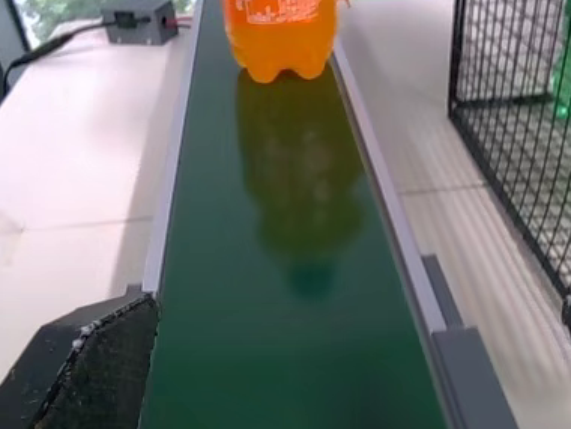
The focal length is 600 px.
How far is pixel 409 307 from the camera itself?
183mm

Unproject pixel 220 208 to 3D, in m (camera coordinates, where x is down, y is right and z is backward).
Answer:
(-0.002, -0.026, -0.238)

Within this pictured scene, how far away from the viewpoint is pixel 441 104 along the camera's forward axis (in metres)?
0.442

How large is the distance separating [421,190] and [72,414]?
1.019ft

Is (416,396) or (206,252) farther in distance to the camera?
(206,252)

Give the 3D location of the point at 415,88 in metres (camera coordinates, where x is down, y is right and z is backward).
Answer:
(-0.098, 0.101, -0.468)

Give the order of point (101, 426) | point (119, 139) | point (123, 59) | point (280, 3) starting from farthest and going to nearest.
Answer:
point (123, 59) → point (119, 139) → point (280, 3) → point (101, 426)

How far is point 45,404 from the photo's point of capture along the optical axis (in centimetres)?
6.3

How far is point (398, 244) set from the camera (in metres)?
0.210

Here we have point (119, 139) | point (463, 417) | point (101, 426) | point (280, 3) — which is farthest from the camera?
point (119, 139)

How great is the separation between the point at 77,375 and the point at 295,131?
229mm

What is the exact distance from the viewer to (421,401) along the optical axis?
15.4cm

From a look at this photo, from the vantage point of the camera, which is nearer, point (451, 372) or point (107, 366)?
point (107, 366)

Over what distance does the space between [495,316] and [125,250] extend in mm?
200

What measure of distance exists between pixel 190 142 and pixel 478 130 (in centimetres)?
21.5

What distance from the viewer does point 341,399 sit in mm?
157

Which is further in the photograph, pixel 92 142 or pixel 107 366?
pixel 92 142

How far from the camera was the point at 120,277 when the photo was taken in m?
0.318

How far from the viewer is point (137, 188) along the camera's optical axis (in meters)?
0.388

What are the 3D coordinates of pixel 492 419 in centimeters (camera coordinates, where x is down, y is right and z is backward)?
(5.1, 5.2, -14.3)

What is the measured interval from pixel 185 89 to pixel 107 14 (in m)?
0.309

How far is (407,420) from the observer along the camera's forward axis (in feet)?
0.490

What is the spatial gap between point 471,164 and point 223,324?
24.6 cm
